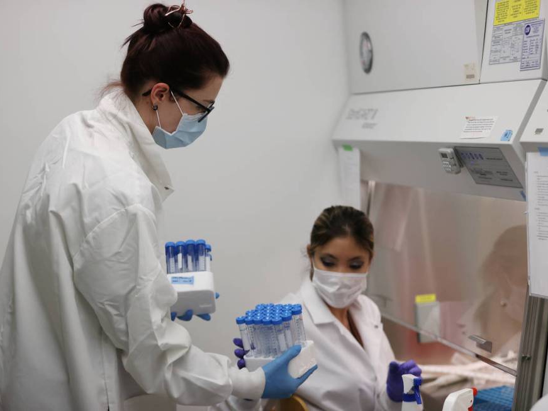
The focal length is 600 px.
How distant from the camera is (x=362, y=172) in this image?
253cm

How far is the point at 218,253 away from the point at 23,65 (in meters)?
1.01

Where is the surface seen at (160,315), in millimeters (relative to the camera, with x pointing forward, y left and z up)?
(1303, 246, -238)

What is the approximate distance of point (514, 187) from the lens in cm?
174

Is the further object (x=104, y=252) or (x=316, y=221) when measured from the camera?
(x=316, y=221)

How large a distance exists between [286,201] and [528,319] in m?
1.12

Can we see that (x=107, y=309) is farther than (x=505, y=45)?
No

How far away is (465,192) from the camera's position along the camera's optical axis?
6.57 ft

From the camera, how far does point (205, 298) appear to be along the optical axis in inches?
64.3

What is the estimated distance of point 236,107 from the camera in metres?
2.42

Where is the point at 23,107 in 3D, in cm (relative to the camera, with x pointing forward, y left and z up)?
(210, 88, 34)

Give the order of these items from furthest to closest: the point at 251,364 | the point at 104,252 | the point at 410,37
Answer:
1. the point at 410,37
2. the point at 251,364
3. the point at 104,252

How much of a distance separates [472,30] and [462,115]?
25 centimetres

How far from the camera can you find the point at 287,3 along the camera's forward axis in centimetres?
246

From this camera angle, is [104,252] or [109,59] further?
[109,59]

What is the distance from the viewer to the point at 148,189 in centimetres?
132

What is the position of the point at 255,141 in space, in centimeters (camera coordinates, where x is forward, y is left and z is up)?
(247, 8, 26)

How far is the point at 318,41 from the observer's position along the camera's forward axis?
254 centimetres

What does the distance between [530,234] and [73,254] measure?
1.14m

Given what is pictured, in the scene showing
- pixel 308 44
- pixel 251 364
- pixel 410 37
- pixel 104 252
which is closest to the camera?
pixel 104 252

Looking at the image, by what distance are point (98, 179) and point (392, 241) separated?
161 centimetres

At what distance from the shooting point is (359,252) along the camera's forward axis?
6.66 feet

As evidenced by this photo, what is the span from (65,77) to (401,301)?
1622mm
